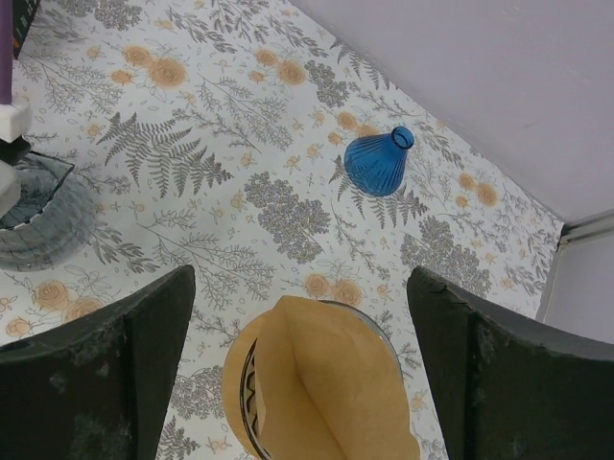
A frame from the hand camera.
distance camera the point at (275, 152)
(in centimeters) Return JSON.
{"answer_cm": 50.0}
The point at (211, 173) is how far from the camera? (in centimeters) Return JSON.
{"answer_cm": 46.3}
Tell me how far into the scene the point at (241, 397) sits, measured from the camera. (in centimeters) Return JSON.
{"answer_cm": 21.7}
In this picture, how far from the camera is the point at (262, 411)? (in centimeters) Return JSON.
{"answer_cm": 19.8}
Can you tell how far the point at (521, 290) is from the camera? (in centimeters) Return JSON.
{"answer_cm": 56.5}
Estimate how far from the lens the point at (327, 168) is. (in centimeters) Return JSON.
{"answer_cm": 51.8}
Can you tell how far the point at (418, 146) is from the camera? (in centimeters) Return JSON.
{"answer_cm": 58.3}
